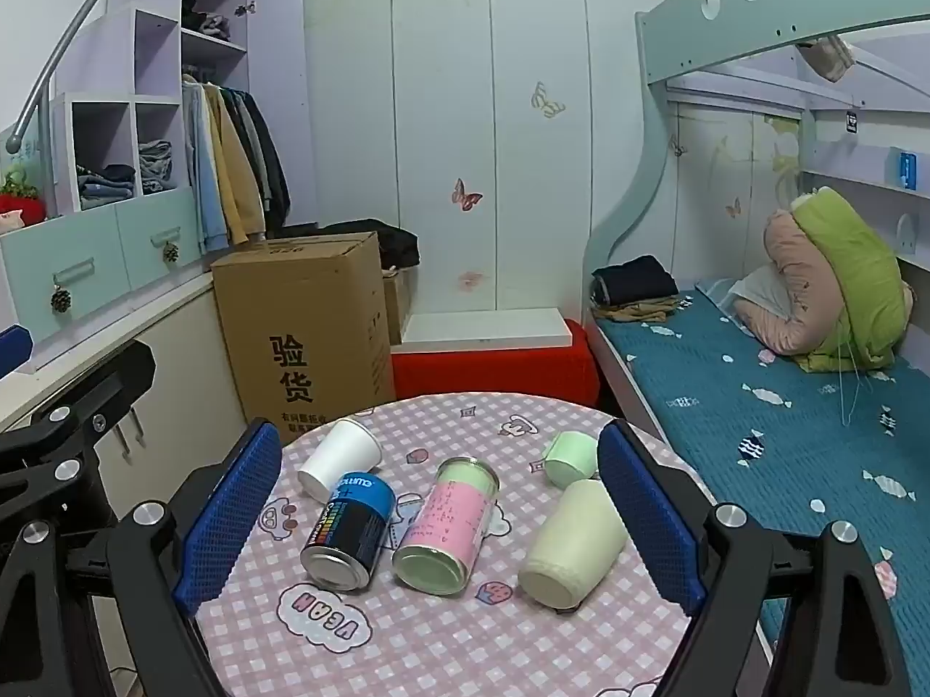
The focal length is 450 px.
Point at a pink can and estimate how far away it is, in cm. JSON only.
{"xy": [434, 560], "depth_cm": 32.6}
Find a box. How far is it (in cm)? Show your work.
Location: (398, 282)
Edges: (399, 269), (399, 343)
Size in pixels = 343 - 269 = 74 px
Real size: about 27.6 cm
Depth = focal length * real size / size in pixels = 450 * 27.6 / 74 = 167.8 cm
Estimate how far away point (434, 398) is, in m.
0.684
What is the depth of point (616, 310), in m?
1.594
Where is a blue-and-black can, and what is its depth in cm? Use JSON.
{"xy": [341, 550], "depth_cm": 33.1}
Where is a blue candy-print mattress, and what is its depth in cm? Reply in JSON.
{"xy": [760, 426], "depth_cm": 88.8}
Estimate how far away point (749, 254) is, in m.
1.720
